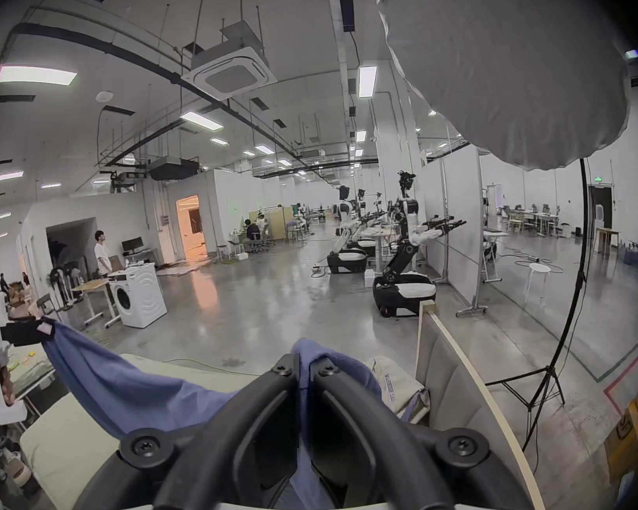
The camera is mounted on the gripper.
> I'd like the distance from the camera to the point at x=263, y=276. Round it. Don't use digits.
four hundred forty-five centimetres
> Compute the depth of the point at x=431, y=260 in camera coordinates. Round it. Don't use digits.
three hundred sixty centimetres
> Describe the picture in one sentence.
A black gripper holds a blue cloth over a pale surface in a large white indoor hall with robots, a washing machine and people in the background.
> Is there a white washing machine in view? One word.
Yes
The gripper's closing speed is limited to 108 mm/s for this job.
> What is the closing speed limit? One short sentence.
The closing speed limit is 108 mm/s.
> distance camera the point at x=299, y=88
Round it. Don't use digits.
five hundred thirty-seven centimetres
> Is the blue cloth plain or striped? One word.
Plain
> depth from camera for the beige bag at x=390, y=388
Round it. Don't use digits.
seventy-three centimetres
